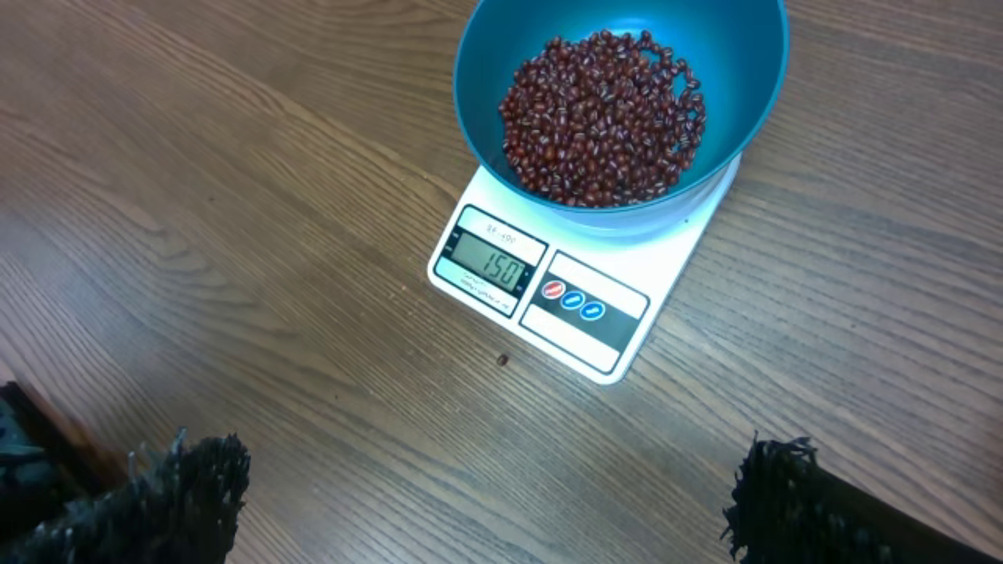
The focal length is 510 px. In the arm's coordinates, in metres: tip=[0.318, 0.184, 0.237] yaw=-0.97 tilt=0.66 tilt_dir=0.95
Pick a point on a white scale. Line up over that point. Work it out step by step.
White scale: at (566, 274)
Spot straight below the gripper: (598, 403)
Offset right in the picture ≈ -0.017 m
Offset up in the picture ≈ 0.082 m
Picture right, in the arm's axes = (cos(yaw), sin(yaw)) = (cos(-0.97), sin(-0.97)) = (0.565, -0.825)
Picture up, in the arm's axes = (-sin(yaw), cos(yaw)) = (0.825, 0.565)
Move = offset right × picture right + offset up × picture up = -0.017 × (0.565, -0.825) + 0.082 × (0.825, 0.565) = (0.058, 0.060) m
New position = tip + move = (0.318, 0.184) + (0.058, 0.060) = (0.376, 0.244) m
Length of the move = √(0.058² + 0.060²) = 0.083 m
Already lined up (within 0.02 m)? 0.083 ≥ 0.02, so no
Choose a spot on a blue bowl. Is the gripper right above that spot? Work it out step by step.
Blue bowl: at (726, 33)
Spot straight below the gripper: (598, 403)
Offset right in the picture ≈ 0.082 m
Offset up in the picture ≈ 0.207 m
Picture right, in the arm's axes = (cos(yaw), sin(yaw)) = (cos(-0.97), sin(-0.97)) = (0.565, -0.825)
Picture up, in the arm's axes = (-sin(yaw), cos(yaw)) = (0.825, 0.565)
Move = offset right × picture right + offset up × picture up = 0.082 × (0.565, -0.825) + 0.207 × (0.825, 0.565) = (0.217, 0.049) m
New position = tip + move = (0.318, 0.184) + (0.217, 0.049) = (0.535, 0.233) m
Length of the move = √(0.217² + 0.049²) = 0.222 m
Lined up (within 0.02 m)? 0.222 ≥ 0.02, so no
